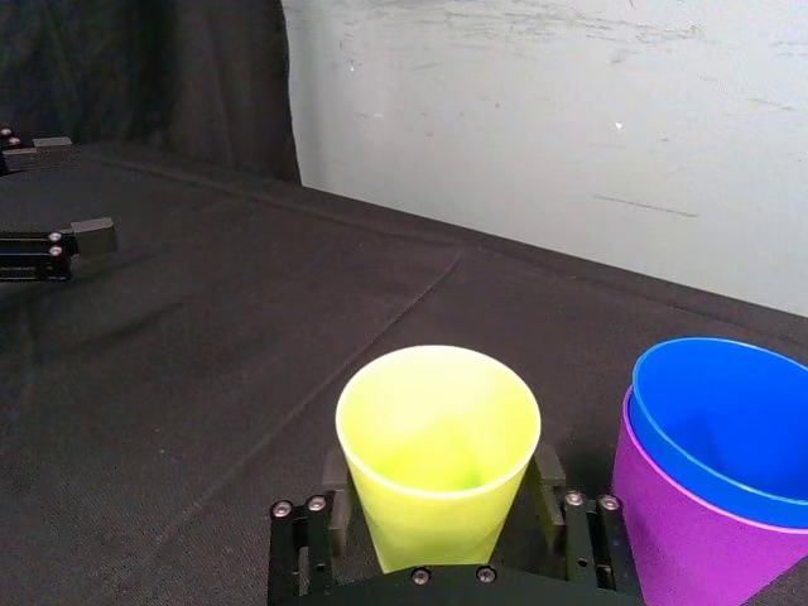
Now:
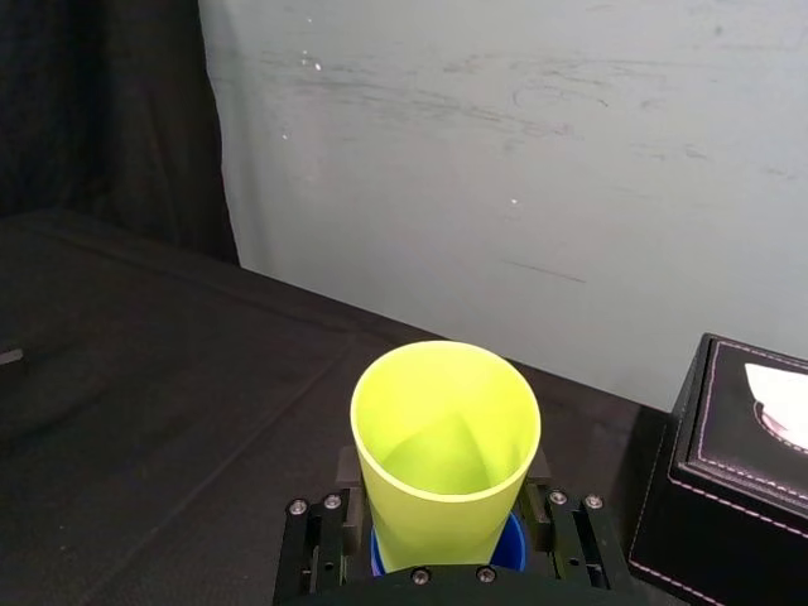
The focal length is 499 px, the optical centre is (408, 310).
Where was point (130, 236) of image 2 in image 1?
[195, 163]
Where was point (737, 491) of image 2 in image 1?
out of view
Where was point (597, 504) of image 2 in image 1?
on the gripper
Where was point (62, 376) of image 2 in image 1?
[139, 284]
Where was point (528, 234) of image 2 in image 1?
[633, 162]
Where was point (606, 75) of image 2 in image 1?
out of view
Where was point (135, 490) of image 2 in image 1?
[237, 395]
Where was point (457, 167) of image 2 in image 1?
[553, 88]
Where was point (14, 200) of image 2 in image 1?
[73, 127]
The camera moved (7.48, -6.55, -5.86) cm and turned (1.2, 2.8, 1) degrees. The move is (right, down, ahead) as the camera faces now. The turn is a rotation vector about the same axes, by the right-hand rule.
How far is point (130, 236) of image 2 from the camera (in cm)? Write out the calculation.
Match in image 1: (195, 163)
Lens distortion: small
Corrected for the turn = (195, 163) rotated by (-1.2, -2.8, -1) degrees = (164, 175)
Shift in y = 175 - 236 = -61 px
Pixels from centre = 175 - 310 = -135 px
Depth = (focal length × move down - pixels from centre × move ahead) / shift = (499 × (-6.55) - (-135) × (-5.86)) / (-61) = (-3268.45 - 791.1) / (-61) = -4059.55 / (-61) = 66.5 cm
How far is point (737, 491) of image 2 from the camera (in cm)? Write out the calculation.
Match in image 1: out of view, so can't triangulate
Depth by eye ≈ 22.1 cm
